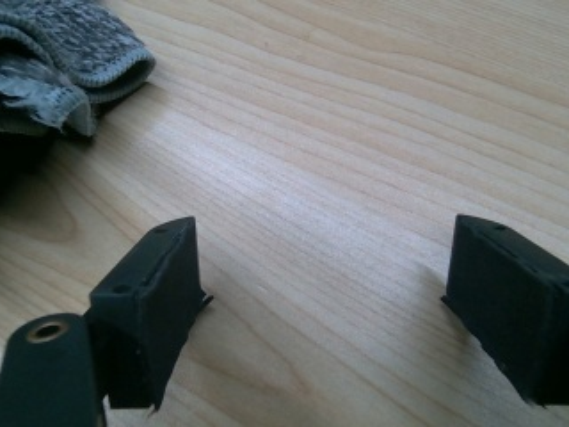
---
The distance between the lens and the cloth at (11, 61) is 11.7 cm.
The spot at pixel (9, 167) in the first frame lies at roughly 14.5 cm from the camera.
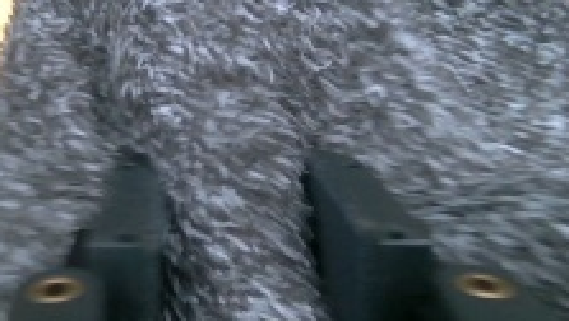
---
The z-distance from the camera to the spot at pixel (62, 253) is 8.3 cm.
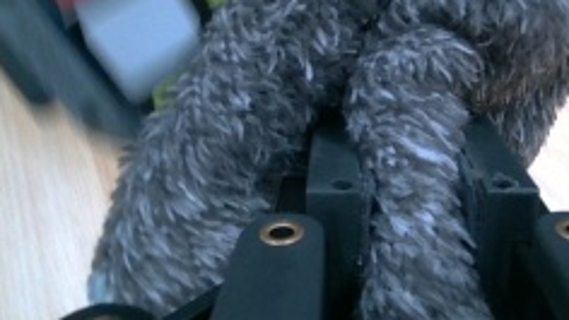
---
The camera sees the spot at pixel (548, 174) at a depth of 21.4 cm.
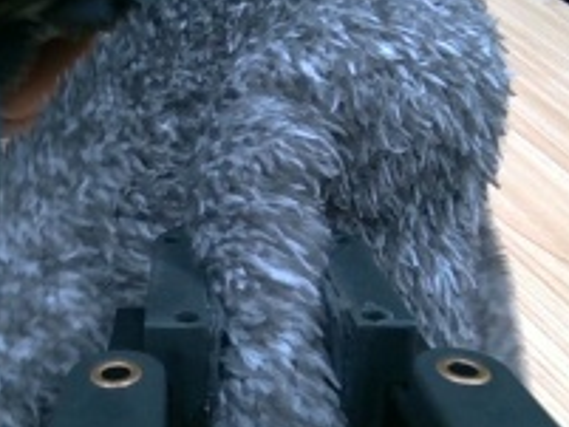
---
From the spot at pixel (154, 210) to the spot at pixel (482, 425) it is 5.2 cm.
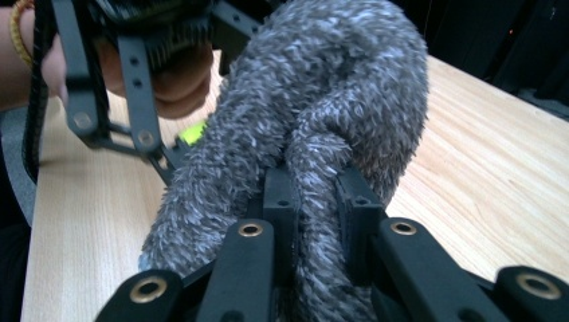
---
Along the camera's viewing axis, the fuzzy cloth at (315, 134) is 8.6 cm out.
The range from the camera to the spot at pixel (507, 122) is 37.9 cm.
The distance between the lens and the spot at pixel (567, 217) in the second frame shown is 9.5 cm.
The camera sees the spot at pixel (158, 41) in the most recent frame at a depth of 12.6 cm.
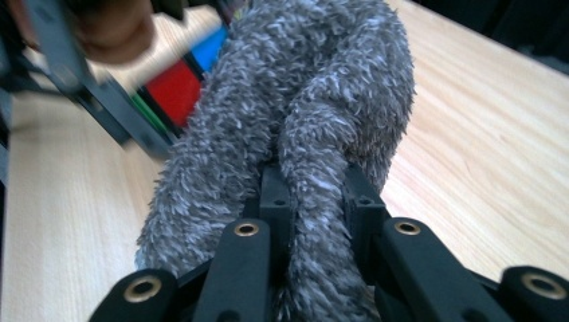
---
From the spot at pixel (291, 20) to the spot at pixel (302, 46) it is 0.8 cm.
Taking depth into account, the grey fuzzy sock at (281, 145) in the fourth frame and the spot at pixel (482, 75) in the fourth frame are 3.5 cm apart.
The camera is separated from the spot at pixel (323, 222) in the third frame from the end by 9.3 cm.
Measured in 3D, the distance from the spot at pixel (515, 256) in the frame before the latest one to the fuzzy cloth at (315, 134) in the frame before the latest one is 24.6 cm.
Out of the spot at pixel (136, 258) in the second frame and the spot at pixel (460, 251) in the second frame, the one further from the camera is the spot at pixel (460, 251) in the second frame.
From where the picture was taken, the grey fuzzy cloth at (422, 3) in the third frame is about 8.4 cm away.
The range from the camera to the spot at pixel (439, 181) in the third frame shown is 7.9 cm.
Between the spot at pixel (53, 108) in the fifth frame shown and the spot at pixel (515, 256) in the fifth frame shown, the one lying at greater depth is the spot at pixel (53, 108) in the fifth frame shown.
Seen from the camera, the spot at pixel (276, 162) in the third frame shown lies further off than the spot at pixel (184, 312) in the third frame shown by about 2.1 cm.
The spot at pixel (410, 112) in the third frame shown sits 8.4 cm from the camera.
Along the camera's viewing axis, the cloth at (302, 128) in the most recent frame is 8.7 cm out.
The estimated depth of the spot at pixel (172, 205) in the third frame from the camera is 9.2 cm.
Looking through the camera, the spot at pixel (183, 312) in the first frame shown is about 8.5 cm away.
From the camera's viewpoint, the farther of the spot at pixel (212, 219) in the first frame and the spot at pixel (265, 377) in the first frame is the spot at pixel (212, 219) in the first frame.
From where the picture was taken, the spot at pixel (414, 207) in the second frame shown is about 9.8 cm away.
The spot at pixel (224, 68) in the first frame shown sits 16.5 cm from the camera.
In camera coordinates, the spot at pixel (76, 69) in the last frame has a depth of 10.6 cm.
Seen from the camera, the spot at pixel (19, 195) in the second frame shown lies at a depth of 8.6 cm.
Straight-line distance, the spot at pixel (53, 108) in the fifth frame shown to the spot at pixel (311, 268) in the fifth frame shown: 40.7 cm.
